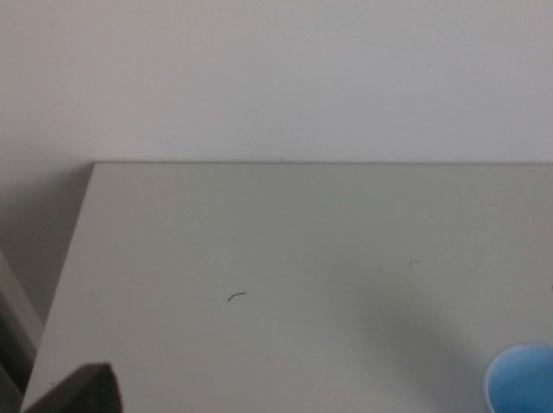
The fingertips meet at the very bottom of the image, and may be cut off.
Operator: lateral offset of the cup from the gripper fingers (cm)?
Robot: 12.5 centimeters right to line up with the cup.
Operator: If the hand keeps moving straight where it points, how far until the fingertips are level with the cup (cm)?
Robot: Close to 29.6 centimeters.
